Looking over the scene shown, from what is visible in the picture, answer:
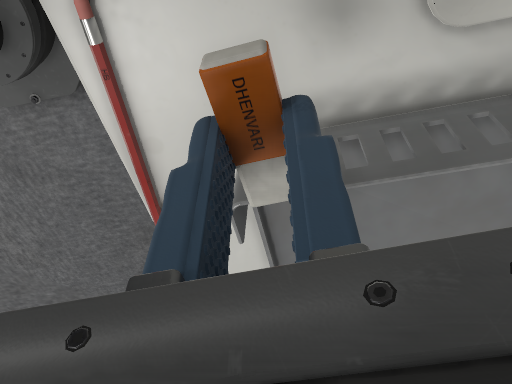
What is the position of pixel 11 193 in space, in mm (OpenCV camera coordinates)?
(-742, 5, 1251)

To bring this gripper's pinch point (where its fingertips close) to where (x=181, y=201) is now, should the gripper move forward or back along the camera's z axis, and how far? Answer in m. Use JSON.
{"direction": "back", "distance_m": 0.040}

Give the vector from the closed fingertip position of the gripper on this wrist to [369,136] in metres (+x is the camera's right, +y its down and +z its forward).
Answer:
(0.064, -0.008, 0.082)

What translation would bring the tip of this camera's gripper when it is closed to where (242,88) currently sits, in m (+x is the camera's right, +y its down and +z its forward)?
(-0.005, -0.010, -0.020)

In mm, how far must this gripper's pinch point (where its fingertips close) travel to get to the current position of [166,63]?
106

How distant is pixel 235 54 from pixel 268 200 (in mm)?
59

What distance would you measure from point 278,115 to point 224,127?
0.062 ft

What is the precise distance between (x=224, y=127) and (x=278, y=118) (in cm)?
1.9

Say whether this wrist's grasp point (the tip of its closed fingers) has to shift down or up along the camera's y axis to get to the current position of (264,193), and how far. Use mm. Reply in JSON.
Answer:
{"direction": "down", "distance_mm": 24}

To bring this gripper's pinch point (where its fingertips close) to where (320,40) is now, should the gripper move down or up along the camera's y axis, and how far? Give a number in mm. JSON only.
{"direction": "up", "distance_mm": 59}

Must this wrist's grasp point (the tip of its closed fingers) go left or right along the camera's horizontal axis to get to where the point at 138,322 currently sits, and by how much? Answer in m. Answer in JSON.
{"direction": "left", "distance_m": 0.020}

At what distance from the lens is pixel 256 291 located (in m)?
0.07

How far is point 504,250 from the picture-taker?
62 millimetres

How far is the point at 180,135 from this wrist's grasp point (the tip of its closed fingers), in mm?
120

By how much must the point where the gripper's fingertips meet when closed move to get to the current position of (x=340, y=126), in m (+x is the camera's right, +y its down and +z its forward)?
(0.051, -0.016, 0.098)

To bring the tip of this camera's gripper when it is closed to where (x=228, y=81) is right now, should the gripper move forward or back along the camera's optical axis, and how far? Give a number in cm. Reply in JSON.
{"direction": "back", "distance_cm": 2.2}

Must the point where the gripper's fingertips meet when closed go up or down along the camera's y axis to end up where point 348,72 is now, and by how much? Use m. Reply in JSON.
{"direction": "up", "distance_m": 0.045}

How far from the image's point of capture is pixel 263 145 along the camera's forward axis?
0.15 metres

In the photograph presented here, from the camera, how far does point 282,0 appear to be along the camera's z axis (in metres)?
0.21

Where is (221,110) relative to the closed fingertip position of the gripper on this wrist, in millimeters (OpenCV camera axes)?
(-12, -4, -15)
